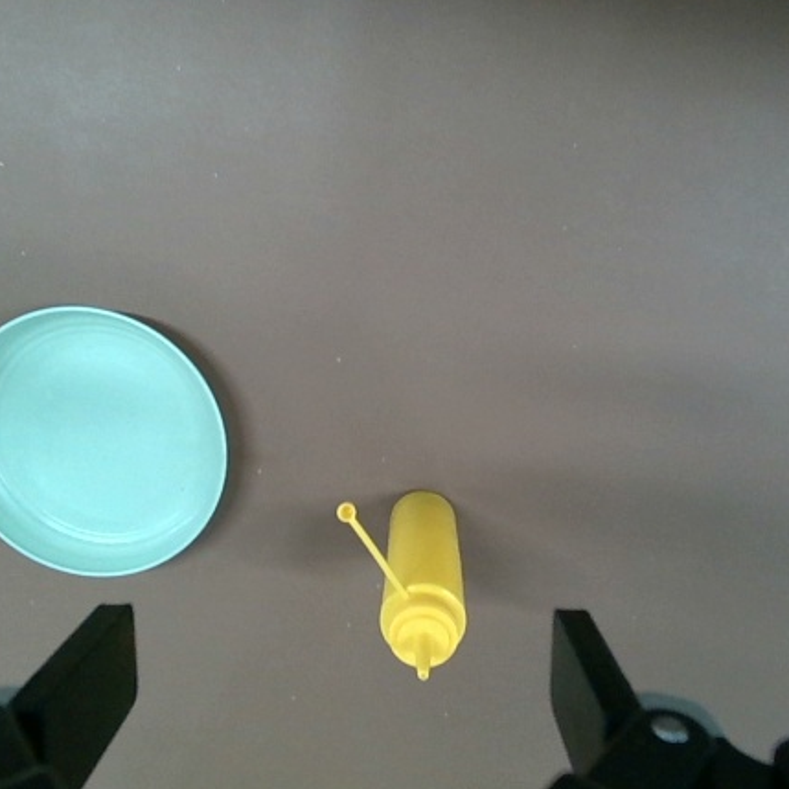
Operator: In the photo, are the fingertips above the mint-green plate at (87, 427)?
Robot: No.
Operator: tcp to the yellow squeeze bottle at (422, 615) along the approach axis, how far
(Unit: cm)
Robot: 20.7 cm or so.
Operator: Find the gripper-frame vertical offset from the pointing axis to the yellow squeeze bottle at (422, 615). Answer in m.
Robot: Shift 0.099 m down.
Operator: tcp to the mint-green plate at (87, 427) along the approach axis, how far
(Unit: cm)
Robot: 35.1 cm or so.
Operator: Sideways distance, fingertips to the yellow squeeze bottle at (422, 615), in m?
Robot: Looks like 0.027 m to the right.
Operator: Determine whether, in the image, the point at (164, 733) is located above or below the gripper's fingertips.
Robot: In the image, the point at (164, 733) is below the gripper's fingertips.
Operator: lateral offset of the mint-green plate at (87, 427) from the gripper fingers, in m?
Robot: Looks like 0.210 m to the left.
